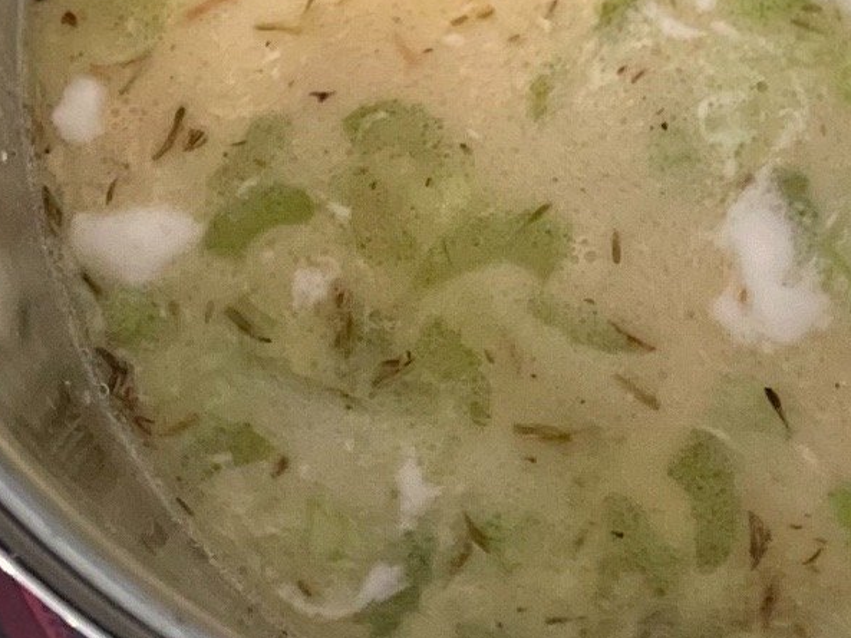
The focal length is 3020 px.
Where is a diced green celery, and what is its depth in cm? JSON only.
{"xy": [495, 245], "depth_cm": 37.9}
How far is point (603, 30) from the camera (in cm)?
39.0
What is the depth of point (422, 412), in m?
0.37
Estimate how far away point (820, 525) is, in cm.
36.8
